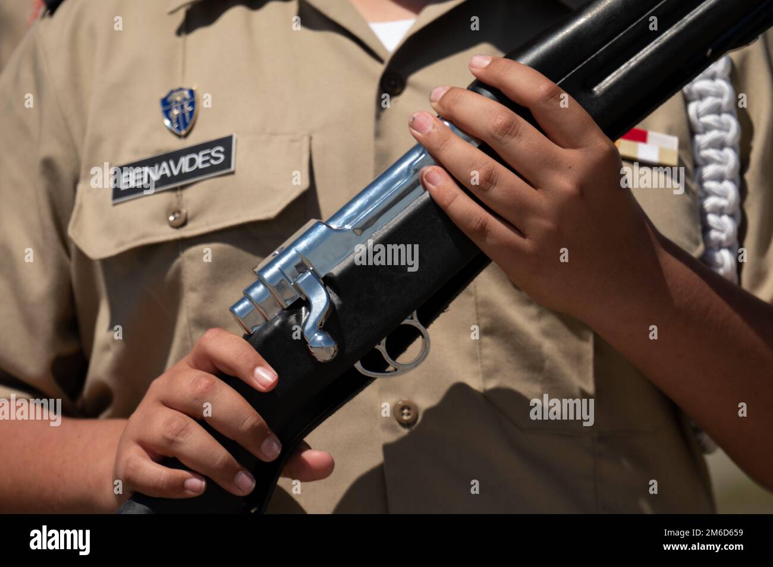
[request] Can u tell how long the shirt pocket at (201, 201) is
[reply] About 14.0 cm
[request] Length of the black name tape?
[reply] About 7.4 cm
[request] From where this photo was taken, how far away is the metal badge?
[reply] About 78.1 cm
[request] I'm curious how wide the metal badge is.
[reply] About 2.1 cm
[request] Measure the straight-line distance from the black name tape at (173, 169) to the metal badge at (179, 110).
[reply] About 3.6 cm
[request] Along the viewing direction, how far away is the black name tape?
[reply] About 77.4 cm
